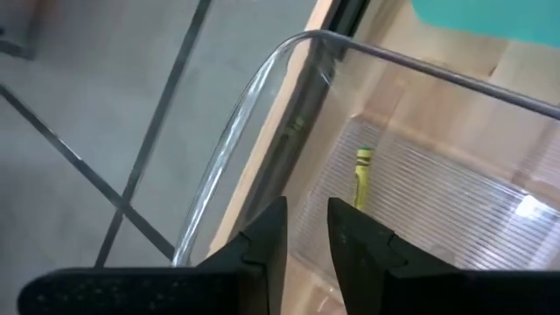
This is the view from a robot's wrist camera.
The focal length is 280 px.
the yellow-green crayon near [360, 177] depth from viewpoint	8.2 inches.
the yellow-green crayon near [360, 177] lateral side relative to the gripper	Right.
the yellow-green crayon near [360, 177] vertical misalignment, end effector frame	1.1 inches down.
